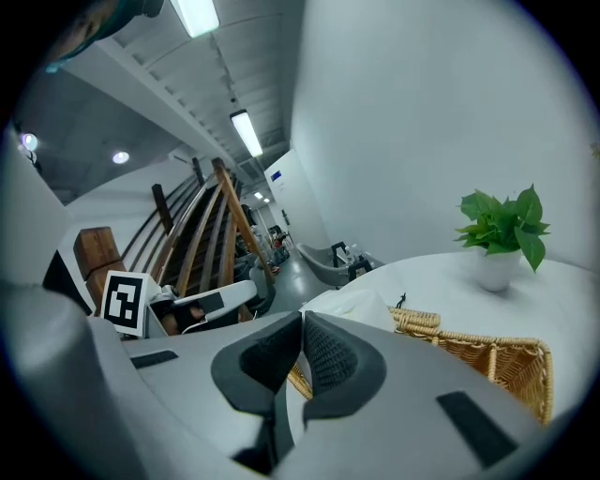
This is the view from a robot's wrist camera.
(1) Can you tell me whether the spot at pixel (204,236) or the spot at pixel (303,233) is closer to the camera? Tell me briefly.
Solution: The spot at pixel (204,236), I think.
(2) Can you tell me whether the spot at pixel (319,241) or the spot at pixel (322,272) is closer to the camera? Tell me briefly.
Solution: The spot at pixel (322,272), I think.
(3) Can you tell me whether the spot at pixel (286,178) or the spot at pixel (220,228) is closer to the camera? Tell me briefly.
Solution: The spot at pixel (220,228), I think.
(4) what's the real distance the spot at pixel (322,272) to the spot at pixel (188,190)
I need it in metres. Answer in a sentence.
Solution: The distance is about 4.60 metres.
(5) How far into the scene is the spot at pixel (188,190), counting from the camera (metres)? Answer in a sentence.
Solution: That's 3.38 metres.
